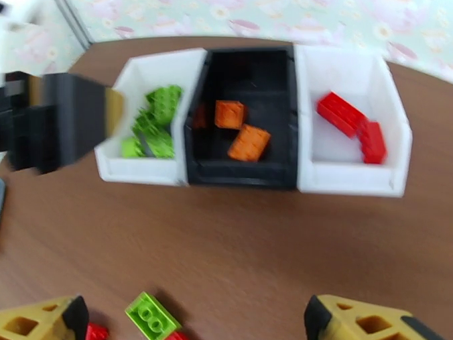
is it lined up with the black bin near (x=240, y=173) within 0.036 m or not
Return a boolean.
false

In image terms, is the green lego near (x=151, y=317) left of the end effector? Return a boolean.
true

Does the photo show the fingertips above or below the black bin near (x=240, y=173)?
below

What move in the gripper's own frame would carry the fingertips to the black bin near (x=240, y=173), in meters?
0.036 m right; 0.046 m down; 0.202 m forward

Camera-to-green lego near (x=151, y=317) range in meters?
0.250 m

